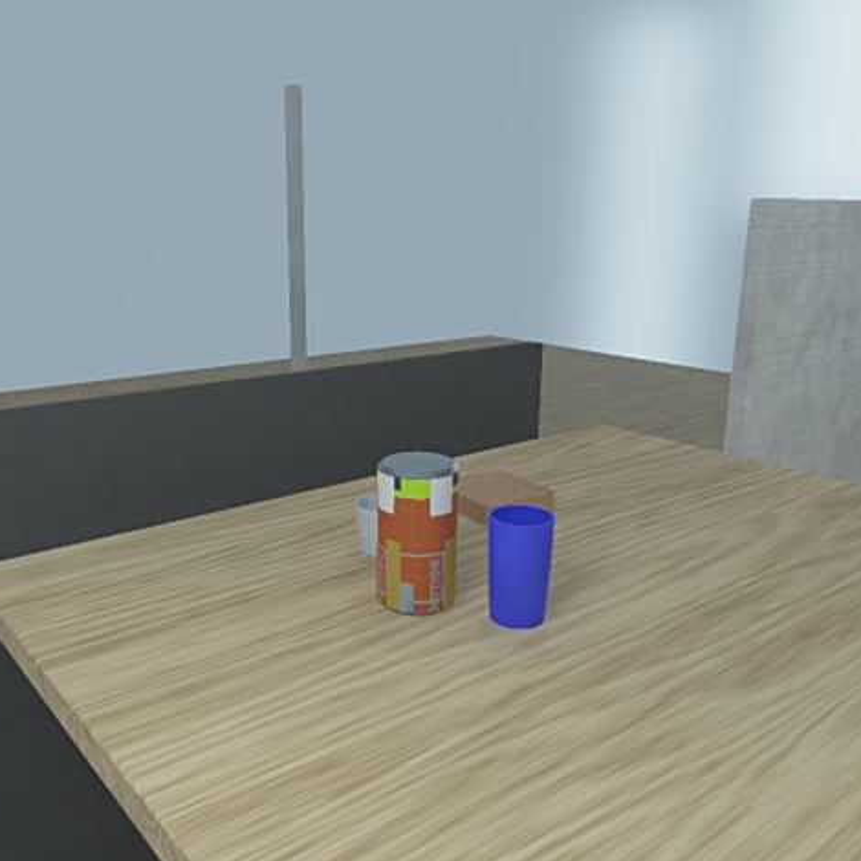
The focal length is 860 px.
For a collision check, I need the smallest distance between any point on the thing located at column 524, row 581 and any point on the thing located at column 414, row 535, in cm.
2.7 centimetres
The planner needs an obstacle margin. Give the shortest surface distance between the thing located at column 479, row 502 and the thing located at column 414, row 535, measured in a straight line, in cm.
16.3 centimetres
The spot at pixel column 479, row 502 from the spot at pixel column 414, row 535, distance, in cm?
24.0 centimetres
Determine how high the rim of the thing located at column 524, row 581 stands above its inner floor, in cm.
8.4 centimetres
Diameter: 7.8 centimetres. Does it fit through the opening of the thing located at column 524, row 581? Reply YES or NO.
NO
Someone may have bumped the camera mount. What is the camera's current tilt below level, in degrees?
14 degrees
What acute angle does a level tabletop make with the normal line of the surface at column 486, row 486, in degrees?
90 degrees
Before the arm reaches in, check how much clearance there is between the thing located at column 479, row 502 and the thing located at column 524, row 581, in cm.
18.4 centimetres
